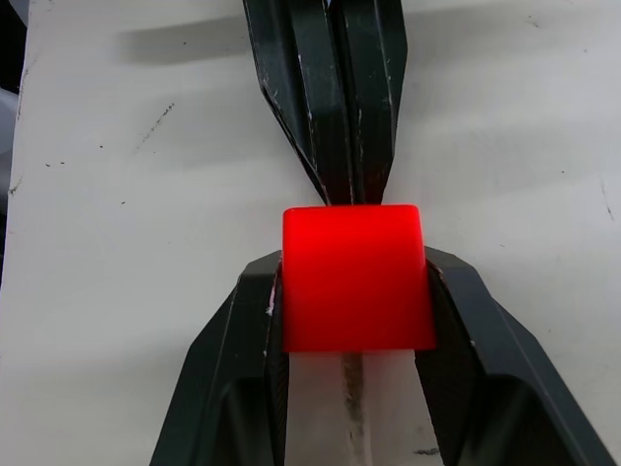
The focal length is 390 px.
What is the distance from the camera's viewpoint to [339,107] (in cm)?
8.7

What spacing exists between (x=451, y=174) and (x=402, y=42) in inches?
1.49

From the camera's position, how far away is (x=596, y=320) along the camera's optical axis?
0.10 m

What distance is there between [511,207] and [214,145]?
0.09 meters

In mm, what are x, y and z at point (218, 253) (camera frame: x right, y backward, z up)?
(-24, -102, -5)

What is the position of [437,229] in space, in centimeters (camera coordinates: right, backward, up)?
(3.4, -10.3, 0.1)

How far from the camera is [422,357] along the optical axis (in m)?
0.08

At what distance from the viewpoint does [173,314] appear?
0.320ft

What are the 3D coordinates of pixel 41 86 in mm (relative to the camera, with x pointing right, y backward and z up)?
(-86, -121, 47)

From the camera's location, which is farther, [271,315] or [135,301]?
[135,301]

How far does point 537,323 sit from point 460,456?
45 millimetres

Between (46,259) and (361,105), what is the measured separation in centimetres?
9.2

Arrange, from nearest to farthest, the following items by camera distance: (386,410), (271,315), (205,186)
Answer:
(271,315) → (386,410) → (205,186)

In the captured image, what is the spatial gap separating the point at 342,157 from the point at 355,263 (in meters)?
0.03

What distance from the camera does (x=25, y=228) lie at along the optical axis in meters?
0.11

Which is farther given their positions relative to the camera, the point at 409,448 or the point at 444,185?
the point at 444,185

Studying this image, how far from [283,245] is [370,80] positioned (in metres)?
0.04

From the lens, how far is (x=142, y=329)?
0.317 ft

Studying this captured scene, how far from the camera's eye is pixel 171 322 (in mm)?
97

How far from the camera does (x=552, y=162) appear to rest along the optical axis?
0.11 metres

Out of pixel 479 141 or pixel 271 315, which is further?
pixel 479 141

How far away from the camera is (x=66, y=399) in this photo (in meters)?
0.09

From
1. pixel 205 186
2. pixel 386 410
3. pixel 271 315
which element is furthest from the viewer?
pixel 205 186
